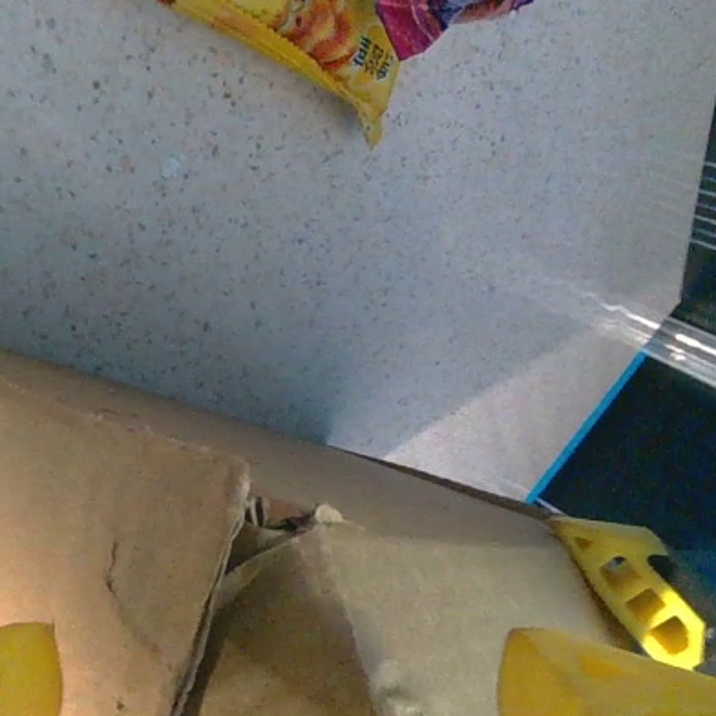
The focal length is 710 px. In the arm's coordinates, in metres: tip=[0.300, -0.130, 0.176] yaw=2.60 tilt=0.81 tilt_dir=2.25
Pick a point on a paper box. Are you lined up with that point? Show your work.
Paper box: at (282, 612)
Going straight down, the gripper lands at: (190, 579)
Gap right in the picture ≈ 0.007 m
Gap up in the picture ≈ -0.002 m
Picture right, in the arm's axes = (cos(yaw), sin(yaw)) = (cos(2.60), sin(2.60)) = (-0.857, 0.516)
Picture up, in the arm's axes = (-sin(yaw), cos(yaw)) = (-0.516, -0.857)
Move = gap right * picture right + gap up * picture up = 0.007 * (-0.857, 0.516) + (-0.002) * (-0.516, -0.857) = (-0.005, 0.005) m
Target = tip + move = (0.300, -0.130) + (-0.005, 0.005) = (0.295, -0.125) m
Distance to move = sqrt((-0.005)^2 + 0.005^2) = 0.007 m
Lined up (within 0.02 m)? 0.007 < 0.02, so yes
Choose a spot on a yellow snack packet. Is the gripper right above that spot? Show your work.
Yellow snack packet: at (307, 15)
Going straight down, the gripper lands at: (190, 579)
Gap right in the picture ≈ 0.143 m
Gap up in the picture ≈ 0.032 m
Picture right, in the arm's axes = (cos(yaw), sin(yaw)) = (cos(2.60), sin(2.60)) = (-0.857, 0.516)
Picture up, in the arm's axes = (-sin(yaw), cos(yaw)) = (-0.516, -0.857)
Move = gap right * picture right + gap up * picture up = 0.143 * (-0.857, 0.516) + 0.032 * (-0.516, -0.857) = (-0.139, 0.046) m
Target = tip + move = (0.300, -0.130) + (-0.139, 0.046) = (0.161, -0.084) m
Distance to move = sqrt((-0.139)^2 + 0.046^2) = 0.146 m
Lined up (within 0.02 m)? 0.146 >= 0.02, so no
